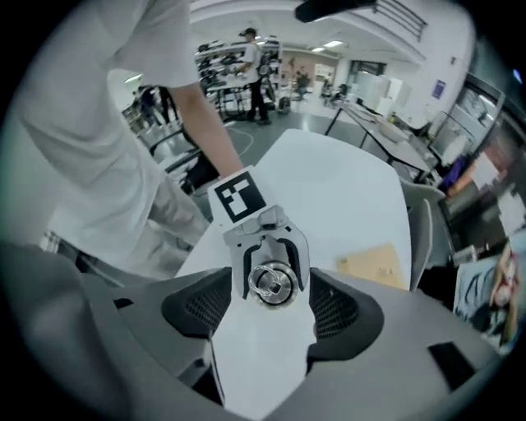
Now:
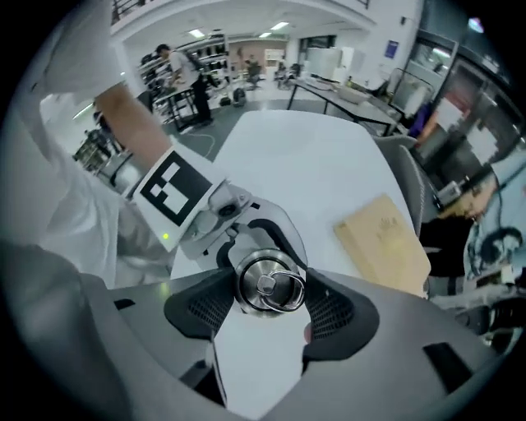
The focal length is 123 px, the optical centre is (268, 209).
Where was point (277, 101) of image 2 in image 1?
[320, 118]
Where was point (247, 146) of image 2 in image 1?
[284, 165]
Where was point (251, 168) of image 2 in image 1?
[282, 187]
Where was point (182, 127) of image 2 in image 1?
[226, 119]
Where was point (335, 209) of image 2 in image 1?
[343, 244]
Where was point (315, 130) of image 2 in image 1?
[348, 164]
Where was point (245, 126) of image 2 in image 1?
[286, 143]
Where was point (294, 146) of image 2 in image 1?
[325, 176]
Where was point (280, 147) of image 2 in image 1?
[312, 174]
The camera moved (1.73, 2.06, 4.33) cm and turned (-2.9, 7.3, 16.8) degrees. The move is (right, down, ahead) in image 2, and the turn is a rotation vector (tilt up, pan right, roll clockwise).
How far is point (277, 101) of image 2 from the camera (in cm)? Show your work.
Same point in image 1: (320, 118)
Lens distortion: too large to triangulate
Estimated depth ≈ 212.1 cm
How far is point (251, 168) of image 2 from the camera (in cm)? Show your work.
Same point in image 1: (282, 187)
Lens distortion: small
Without the rotation = (282, 187) rotated by (2.9, -7.3, -16.8) degrees = (259, 180)
Parallax in y = 180 - 168 = 12 px
Pixels from centre = 180 - 209 = -29 px
Depth = (focal length × move down - pixels from centre × move ahead) / parallax = (123 × 2.06 - (-29) × 4.33) / 12 = (253.38 - (-125.57)) / 12 = 378.95 / 12 = 31.6 cm
